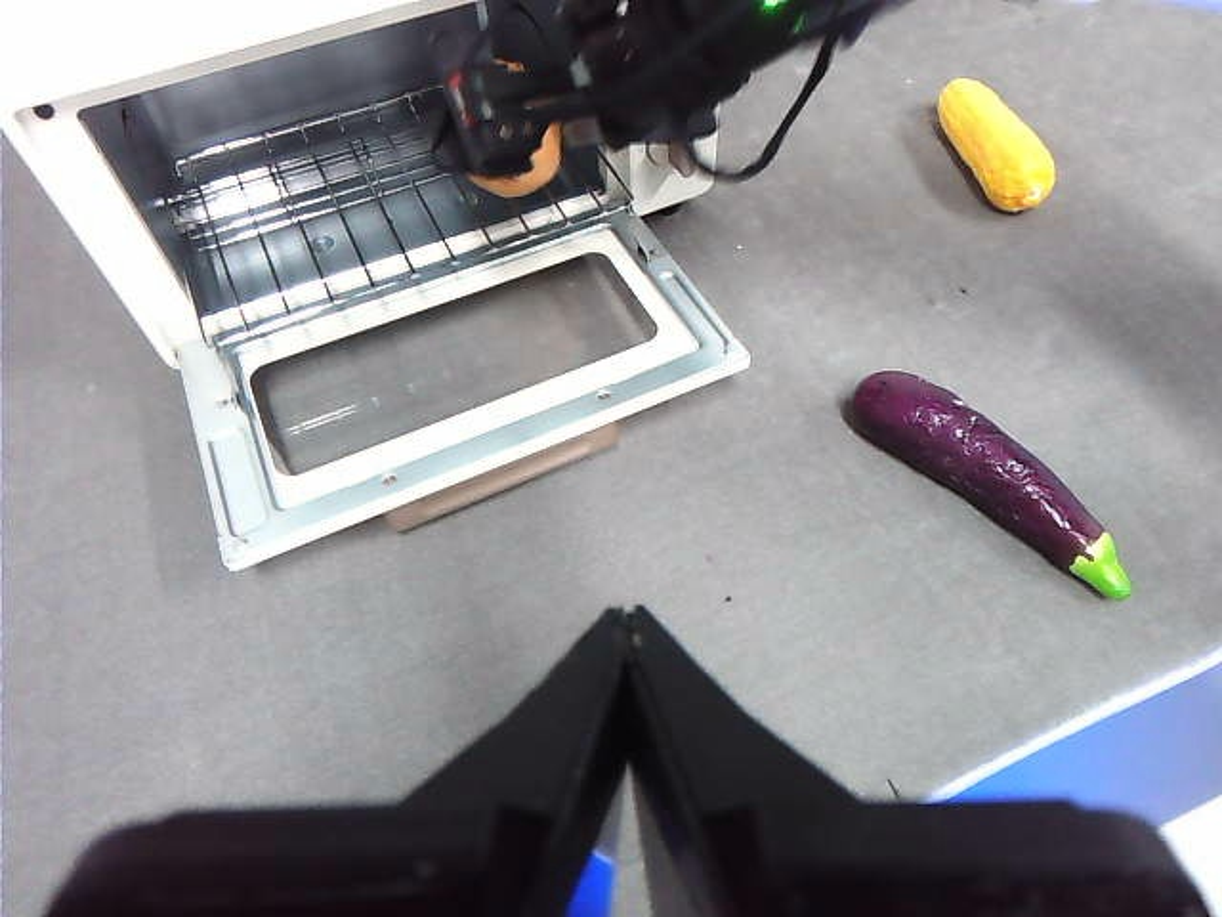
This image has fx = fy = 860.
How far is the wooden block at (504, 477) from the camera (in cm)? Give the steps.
Physical span ≈ 13.9 cm
Edge pixels: (390, 523), (617, 433)
Span in the image = √((617 − 390)² + (523 − 433)²) = 244 px
Depth = focal length × physical span ÷ span in the image = 860 × 13.9 ÷ 244 = 49.0 cm
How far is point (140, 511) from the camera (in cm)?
48.9
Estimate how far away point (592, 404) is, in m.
0.46
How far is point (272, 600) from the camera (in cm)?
45.6
